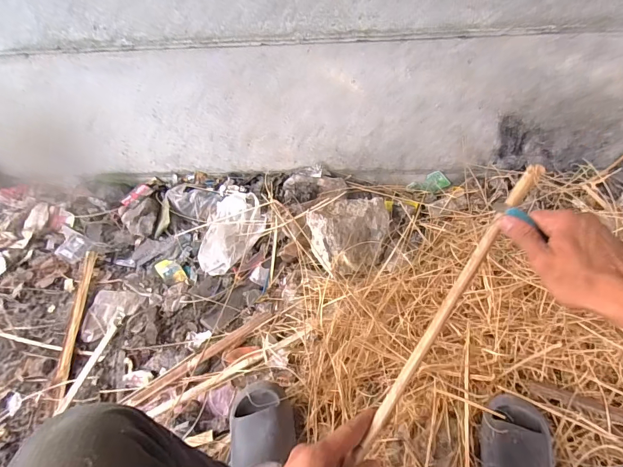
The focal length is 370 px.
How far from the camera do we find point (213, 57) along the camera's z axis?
0.899m

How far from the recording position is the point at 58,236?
3.899 feet

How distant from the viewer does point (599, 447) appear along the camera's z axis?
61.1 centimetres

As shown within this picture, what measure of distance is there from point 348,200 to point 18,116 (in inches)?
38.33

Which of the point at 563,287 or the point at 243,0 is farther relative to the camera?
the point at 243,0

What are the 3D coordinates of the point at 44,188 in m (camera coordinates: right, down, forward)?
(-0.849, -0.146, 1.295)

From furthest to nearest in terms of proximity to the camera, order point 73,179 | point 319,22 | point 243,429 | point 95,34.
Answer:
point 73,179 > point 95,34 > point 319,22 > point 243,429

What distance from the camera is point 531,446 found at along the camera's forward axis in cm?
61.3

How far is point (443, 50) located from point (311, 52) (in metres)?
0.298

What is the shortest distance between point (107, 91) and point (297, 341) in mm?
807

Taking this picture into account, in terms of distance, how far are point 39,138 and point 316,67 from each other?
894 mm

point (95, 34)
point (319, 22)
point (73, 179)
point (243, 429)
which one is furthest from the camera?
point (73, 179)

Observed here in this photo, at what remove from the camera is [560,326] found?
2.410 ft

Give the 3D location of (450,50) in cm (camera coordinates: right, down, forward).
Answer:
(31.0, -40.9, 79.9)

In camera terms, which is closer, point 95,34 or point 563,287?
point 563,287

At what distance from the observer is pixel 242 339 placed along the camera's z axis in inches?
35.09

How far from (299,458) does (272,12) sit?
81.8 cm

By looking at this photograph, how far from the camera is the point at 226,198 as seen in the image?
1.132 meters

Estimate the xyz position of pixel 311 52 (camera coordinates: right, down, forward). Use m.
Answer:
(0.003, -0.413, 0.849)

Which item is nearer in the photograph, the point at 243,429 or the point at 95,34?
the point at 243,429

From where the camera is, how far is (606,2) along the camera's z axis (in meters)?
0.668

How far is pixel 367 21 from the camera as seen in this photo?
77.9cm

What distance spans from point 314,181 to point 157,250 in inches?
19.33
